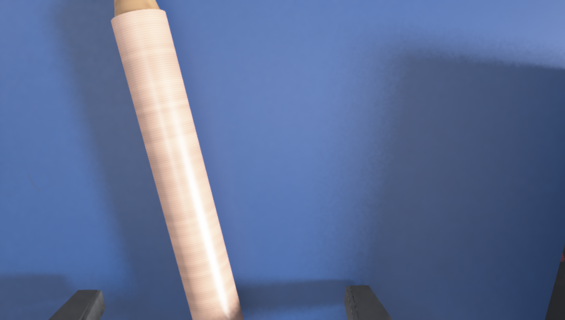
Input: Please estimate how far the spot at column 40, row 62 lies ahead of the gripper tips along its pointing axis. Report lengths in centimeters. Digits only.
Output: 1.9
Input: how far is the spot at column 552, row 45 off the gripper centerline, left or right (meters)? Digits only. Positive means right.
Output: 0.066
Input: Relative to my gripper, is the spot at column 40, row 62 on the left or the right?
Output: left
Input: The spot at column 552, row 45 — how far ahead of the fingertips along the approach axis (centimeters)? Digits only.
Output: 1.3
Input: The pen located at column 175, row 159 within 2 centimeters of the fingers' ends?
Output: No
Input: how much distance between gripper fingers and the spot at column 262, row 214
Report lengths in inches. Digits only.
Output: 0.8
